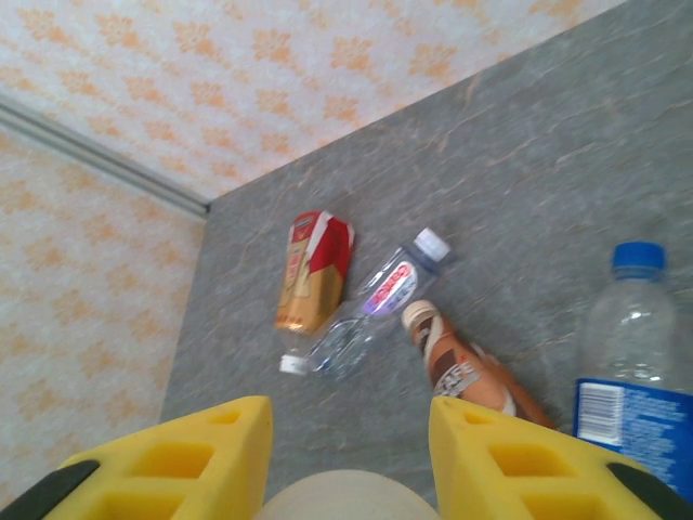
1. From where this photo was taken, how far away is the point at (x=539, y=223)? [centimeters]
Around 37.3 centimeters.
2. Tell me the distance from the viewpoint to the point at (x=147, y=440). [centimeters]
That's 7.0 centimeters.
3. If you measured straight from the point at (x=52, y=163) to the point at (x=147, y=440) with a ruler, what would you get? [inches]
My estimate is 31.4 inches.
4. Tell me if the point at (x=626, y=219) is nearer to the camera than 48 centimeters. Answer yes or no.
yes
